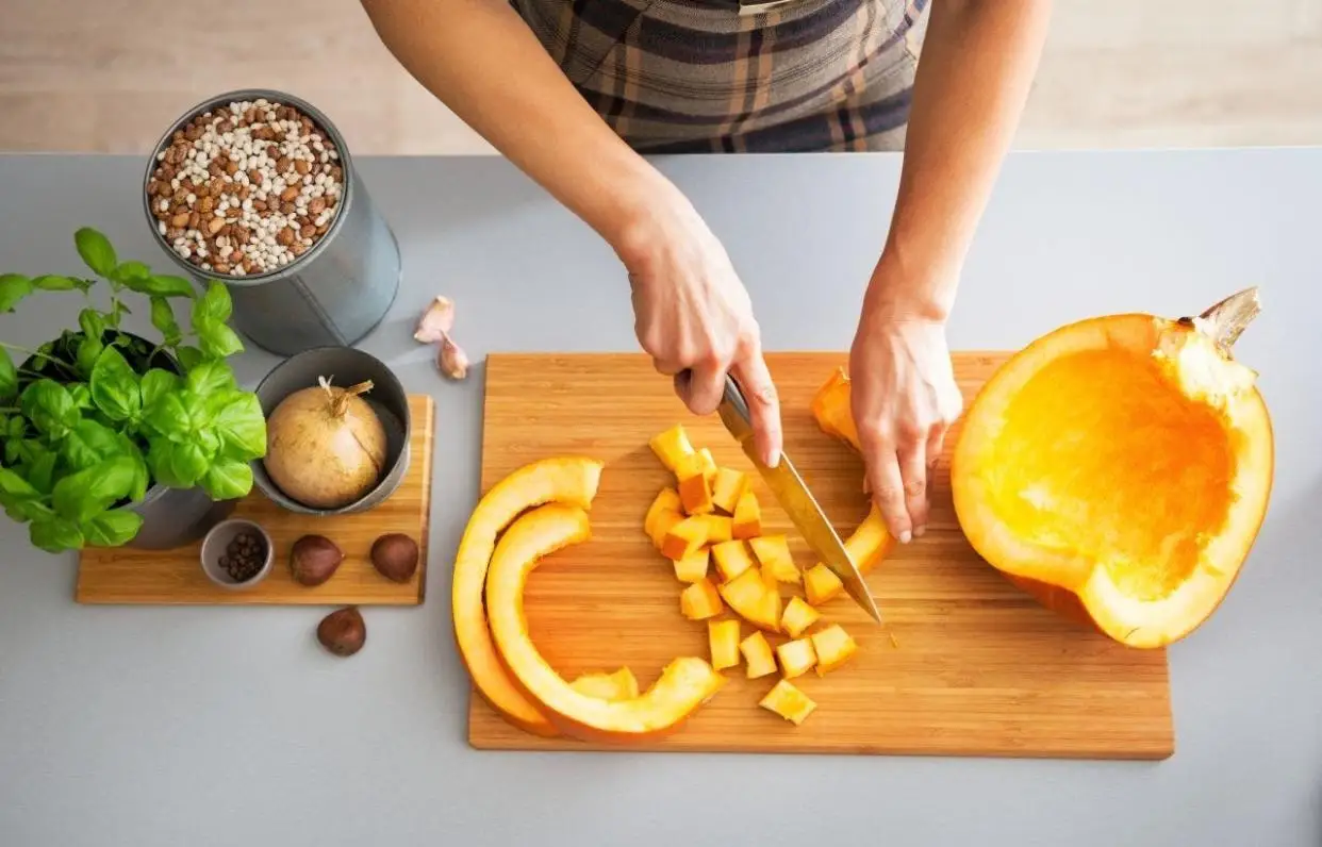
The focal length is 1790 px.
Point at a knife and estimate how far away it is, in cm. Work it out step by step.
Pixel: (796, 501)
Edges: (727, 375), (880, 620)
Span in pixels = sqrt((880 - 727)^2 + (620 - 375)^2) = 289 px
Physical span: about 19.1 cm
Distance from the camera = focal length * physical span / span in pixels = 1790 * 19.1 / 289 = 118.3 cm
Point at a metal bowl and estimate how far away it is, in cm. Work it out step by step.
Pixel: (378, 399)
Edges: (313, 348), (378, 504)
Span in pixels = sqrt((378 - 313)^2 + (504 - 348)^2) = 169 px
Physical span: about 11.3 cm
Distance from the camera = focal length * physical span / span in pixels = 1790 * 11.3 / 169 = 119.7 cm
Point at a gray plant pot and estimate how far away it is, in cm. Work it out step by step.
Pixel: (176, 517)
Edges: (125, 545), (236, 501)
Span in pixels = sqrt((236 - 125)^2 + (545 - 501)^2) = 119 px
Physical span: about 7.9 cm
Distance from the camera = focal length * physical span / span in pixels = 1790 * 7.9 / 119 = 118.8 cm
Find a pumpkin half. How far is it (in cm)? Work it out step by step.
Pixel: (1121, 468)
Edges: (1046, 602), (1249, 289)
Span in pixels = sqrt((1249 - 1046)^2 + (602 - 289)^2) = 373 px
Physical span: about 24.5 cm
Distance from the camera = focal length * physical span / span in pixels = 1790 * 24.5 / 373 = 117.6 cm
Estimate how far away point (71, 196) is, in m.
1.313
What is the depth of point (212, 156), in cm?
114.6
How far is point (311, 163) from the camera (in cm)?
115.1
